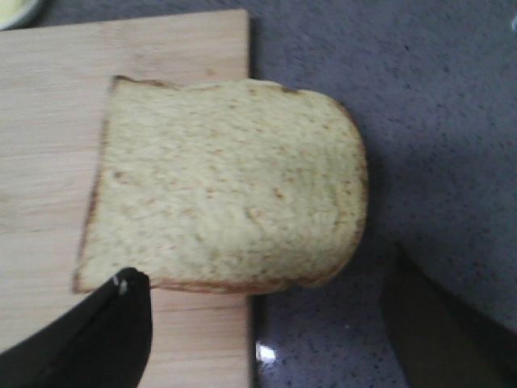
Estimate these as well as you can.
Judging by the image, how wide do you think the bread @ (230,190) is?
roughly 5.6 inches
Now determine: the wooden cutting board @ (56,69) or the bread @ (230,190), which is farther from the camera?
I'd go with the wooden cutting board.
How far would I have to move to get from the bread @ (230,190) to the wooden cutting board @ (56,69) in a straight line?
Best guess: 5.6 inches.
